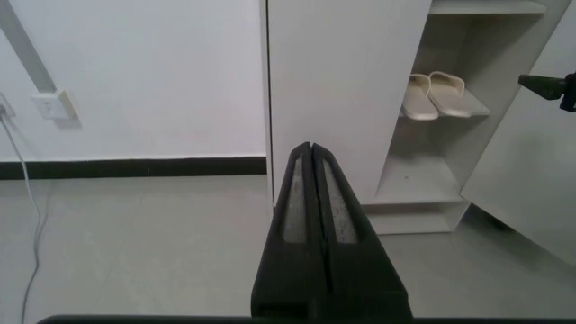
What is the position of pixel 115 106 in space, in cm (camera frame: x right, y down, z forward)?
(-44.2, -15.7, 75.4)

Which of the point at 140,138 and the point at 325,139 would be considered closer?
the point at 325,139

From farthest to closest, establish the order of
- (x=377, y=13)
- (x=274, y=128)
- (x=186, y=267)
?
(x=186, y=267) > (x=274, y=128) > (x=377, y=13)

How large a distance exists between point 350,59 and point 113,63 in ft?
1.856

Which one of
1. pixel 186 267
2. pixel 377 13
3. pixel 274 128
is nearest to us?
pixel 377 13

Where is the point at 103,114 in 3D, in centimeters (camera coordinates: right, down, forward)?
(-48.0, -13.8, 76.4)

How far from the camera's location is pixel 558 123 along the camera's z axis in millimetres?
480

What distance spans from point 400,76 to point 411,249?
480 millimetres

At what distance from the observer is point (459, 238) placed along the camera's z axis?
794mm

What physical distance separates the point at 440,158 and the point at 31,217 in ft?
3.683

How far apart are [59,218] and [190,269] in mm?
412

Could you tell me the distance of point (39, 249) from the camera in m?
0.726

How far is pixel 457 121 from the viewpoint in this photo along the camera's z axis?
70.9 cm

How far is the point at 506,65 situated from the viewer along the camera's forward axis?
1.824 ft

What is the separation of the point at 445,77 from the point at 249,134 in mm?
500

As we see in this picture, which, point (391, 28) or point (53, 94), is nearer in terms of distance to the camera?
point (391, 28)

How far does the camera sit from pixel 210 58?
2.268 feet

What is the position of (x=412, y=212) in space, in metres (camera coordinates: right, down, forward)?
(0.350, 0.127, 0.805)

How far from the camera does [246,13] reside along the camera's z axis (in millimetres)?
636

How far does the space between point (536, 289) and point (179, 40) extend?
3.403 ft

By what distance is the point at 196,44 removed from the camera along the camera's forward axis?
0.672 metres

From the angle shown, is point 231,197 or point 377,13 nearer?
point 377,13

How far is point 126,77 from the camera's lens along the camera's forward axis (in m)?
0.710
